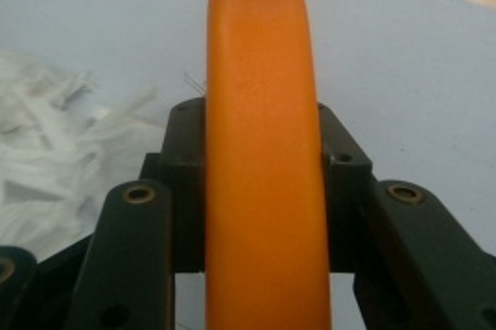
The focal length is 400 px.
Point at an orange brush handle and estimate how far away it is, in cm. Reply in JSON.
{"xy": [268, 253], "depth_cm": 7.1}
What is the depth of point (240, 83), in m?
0.084
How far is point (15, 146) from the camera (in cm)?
17.1
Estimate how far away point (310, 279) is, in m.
0.070
